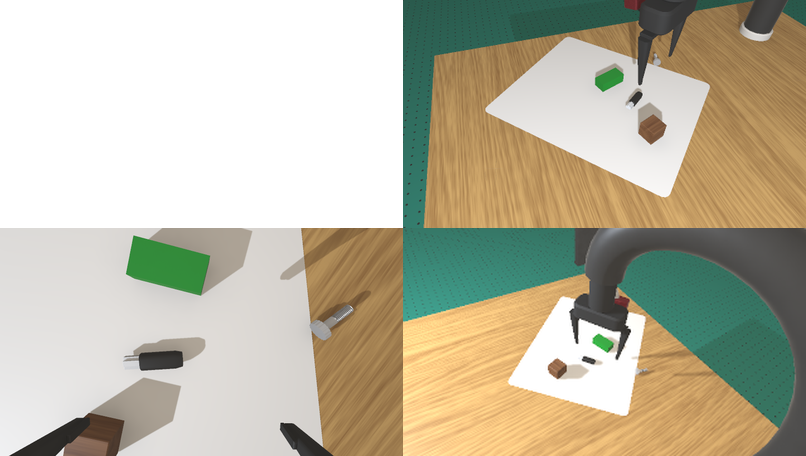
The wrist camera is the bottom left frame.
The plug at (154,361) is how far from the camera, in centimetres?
18.6
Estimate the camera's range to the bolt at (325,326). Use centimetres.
17.8
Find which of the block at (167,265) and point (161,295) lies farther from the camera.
point (161,295)
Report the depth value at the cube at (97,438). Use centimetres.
17.4
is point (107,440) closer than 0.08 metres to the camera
Nope.
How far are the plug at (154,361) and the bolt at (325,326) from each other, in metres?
0.150
